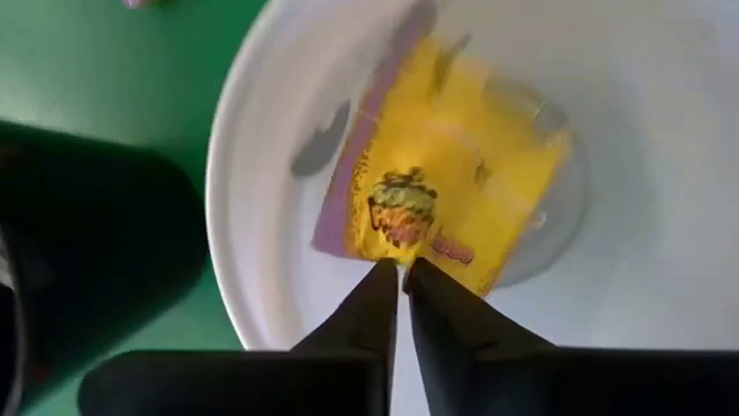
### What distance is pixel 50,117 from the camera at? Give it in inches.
9.9

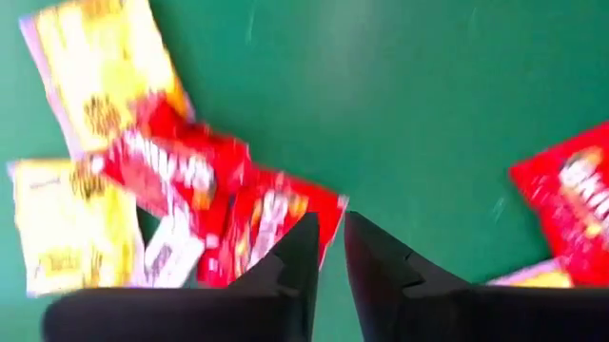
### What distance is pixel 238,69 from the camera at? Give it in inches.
7.2

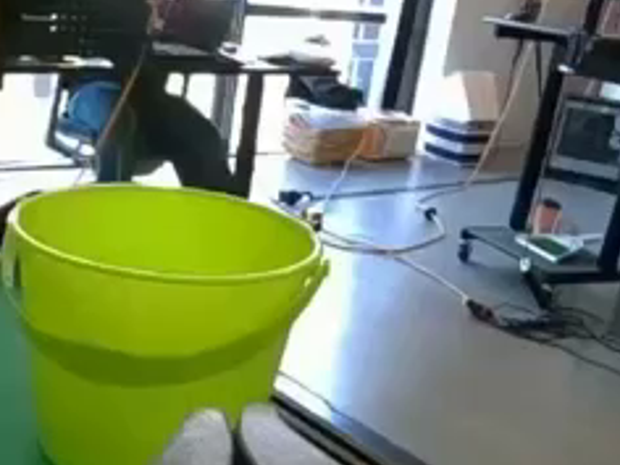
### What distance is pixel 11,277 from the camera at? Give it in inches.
14.6

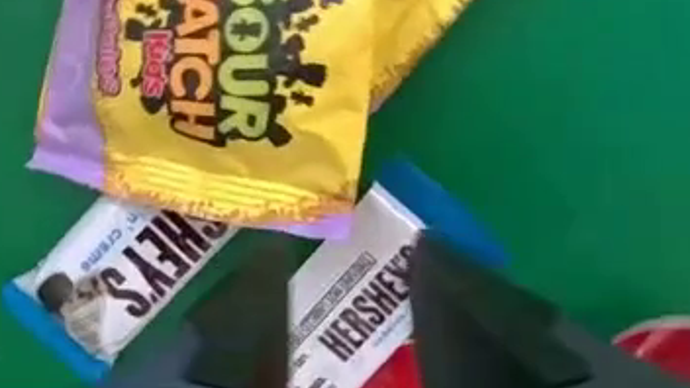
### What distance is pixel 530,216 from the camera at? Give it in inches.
5.6

